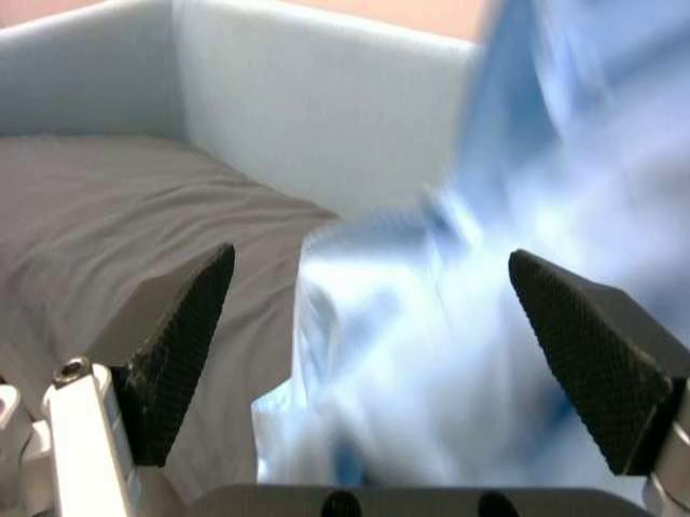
I'm trying to tell which is farther from the camera, pixel column 91, row 177 or pixel column 287, row 339. pixel column 91, row 177
Which is farther out, pixel column 66, row 298 or pixel column 70, row 208? pixel column 70, row 208
What distance is there between pixel column 91, row 177 and pixel column 70, row 208 in inches? Just the number. 4.7
